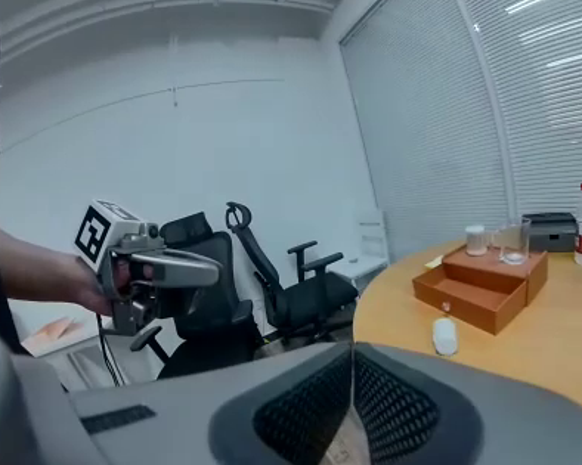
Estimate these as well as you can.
Depth-wise, of point (198,263) and point (279,89), the nearer is point (198,263).
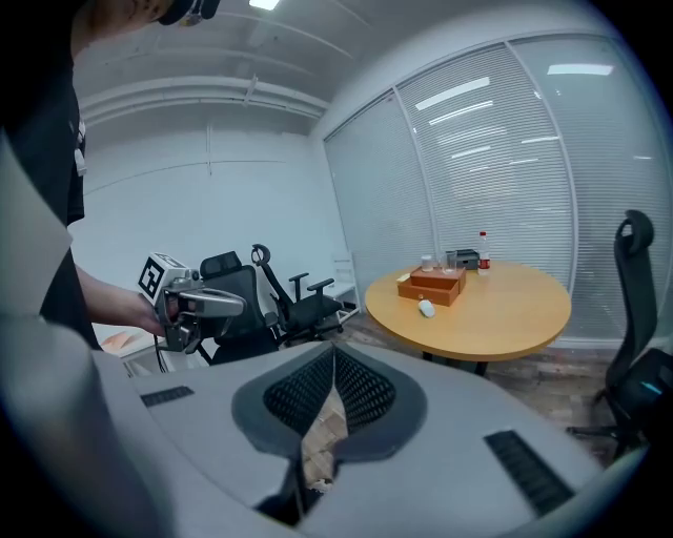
Depth-wise, of point (199,235) and point (323,195), the nearer is point (199,235).
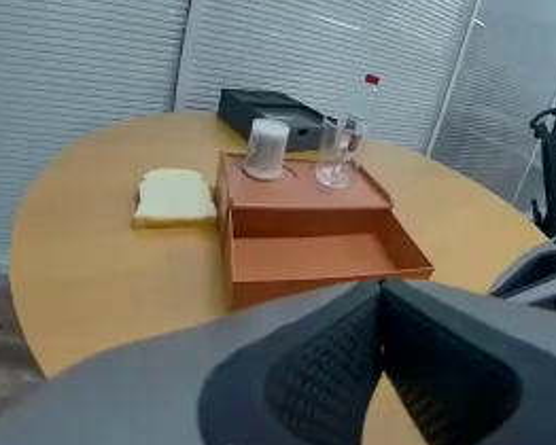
Depth-wise, of point (380,134) and point (245,331), the nearer is point (245,331).
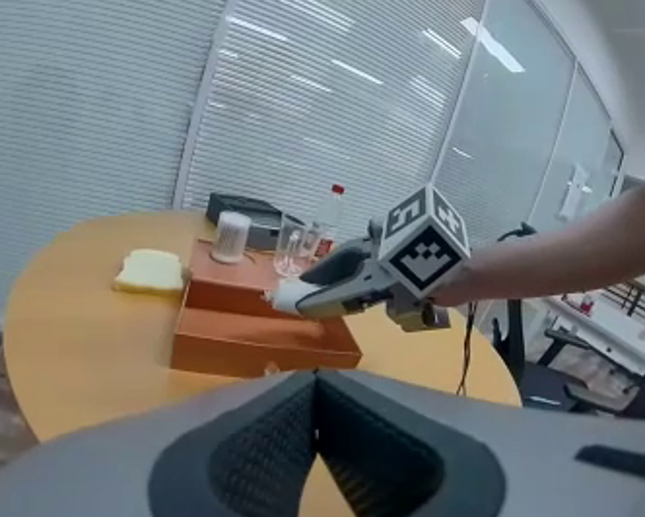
Depth-wise, of point (397,284) and point (440,86), the nearer is point (397,284).
